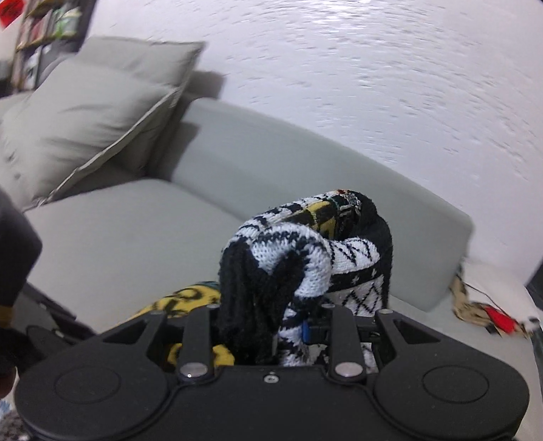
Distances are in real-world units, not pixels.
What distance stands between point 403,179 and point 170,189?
1.999ft

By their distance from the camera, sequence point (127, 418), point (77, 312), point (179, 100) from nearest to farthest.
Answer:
point (127, 418)
point (77, 312)
point (179, 100)

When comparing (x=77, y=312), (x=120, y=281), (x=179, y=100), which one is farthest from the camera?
(x=179, y=100)

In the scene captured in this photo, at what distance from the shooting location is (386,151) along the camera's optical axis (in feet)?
2.142

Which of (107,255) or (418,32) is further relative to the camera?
(418,32)

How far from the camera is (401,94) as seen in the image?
0.587 meters

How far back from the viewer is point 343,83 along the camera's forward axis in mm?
642

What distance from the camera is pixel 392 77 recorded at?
1.908 ft

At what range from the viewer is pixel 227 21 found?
0.697 meters

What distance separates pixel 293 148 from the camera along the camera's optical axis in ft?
2.114

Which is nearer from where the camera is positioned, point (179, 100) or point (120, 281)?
point (120, 281)

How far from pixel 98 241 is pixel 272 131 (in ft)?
1.598

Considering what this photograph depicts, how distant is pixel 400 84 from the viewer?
22.76 inches

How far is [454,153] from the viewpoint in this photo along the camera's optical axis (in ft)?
1.881

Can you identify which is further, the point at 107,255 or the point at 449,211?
the point at 449,211

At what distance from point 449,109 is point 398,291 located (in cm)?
50.7

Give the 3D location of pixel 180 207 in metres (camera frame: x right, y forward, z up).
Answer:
(-0.221, 0.609, 0.031)

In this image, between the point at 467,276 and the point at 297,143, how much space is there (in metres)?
0.535

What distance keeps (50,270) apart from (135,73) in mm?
672

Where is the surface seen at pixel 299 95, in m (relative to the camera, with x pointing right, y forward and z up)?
(0.082, 0.700, 0.363)

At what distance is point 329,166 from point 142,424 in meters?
0.634

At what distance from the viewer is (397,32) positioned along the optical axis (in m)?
0.523

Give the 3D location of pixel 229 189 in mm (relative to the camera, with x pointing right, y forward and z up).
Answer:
(-112, 693, 82)
